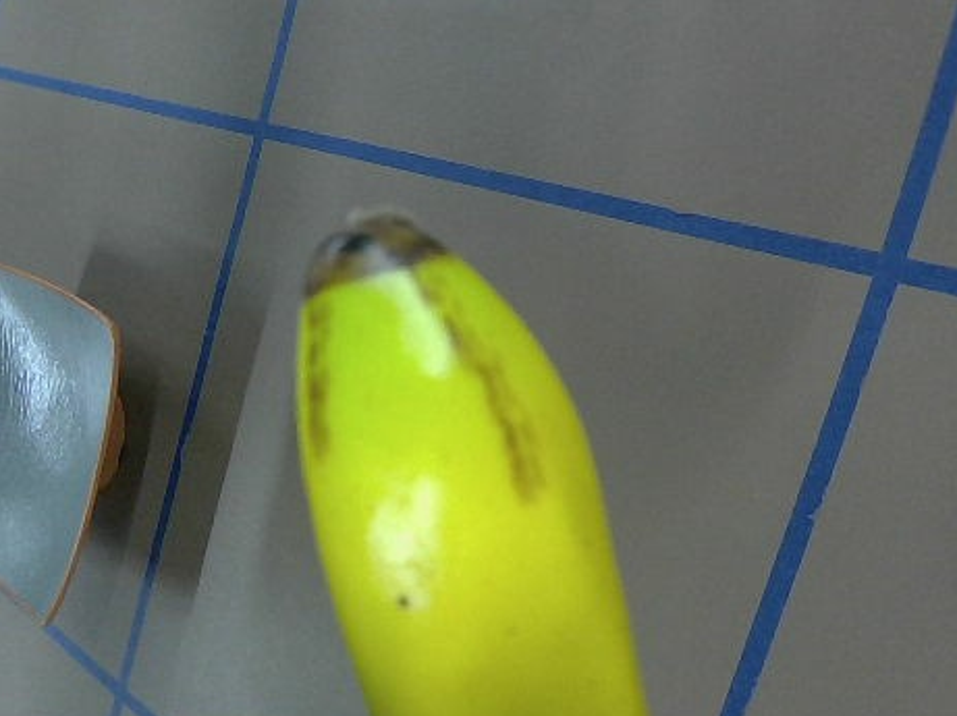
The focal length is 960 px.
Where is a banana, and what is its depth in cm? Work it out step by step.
Location: (447, 457)
Endpoints: (333, 595), (609, 533)
Span in pixels = sqrt((609 - 333)^2 + (595 - 533)^2) = 283 px
Real span ≈ 3.7 cm
Depth = focal length * real span / span in pixels = 960 * 3.7 / 283 = 12.6 cm
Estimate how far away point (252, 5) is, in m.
0.632
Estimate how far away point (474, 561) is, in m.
0.116
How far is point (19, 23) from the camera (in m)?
0.823
